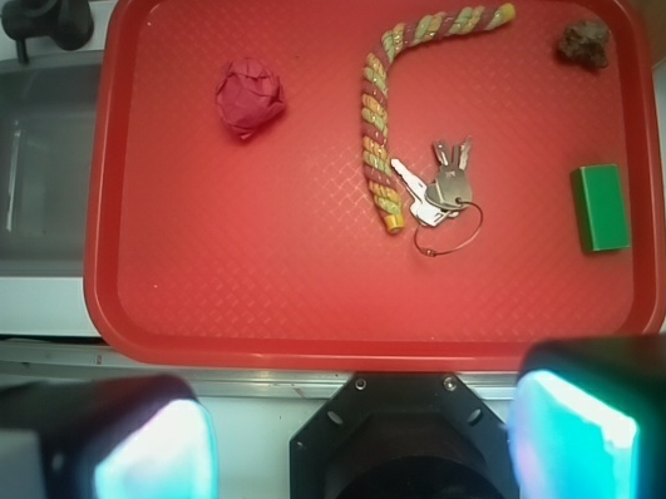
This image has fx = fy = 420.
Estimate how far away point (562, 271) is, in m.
0.295
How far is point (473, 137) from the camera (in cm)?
30.2
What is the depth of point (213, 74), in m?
0.302
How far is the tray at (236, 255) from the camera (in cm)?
30.2
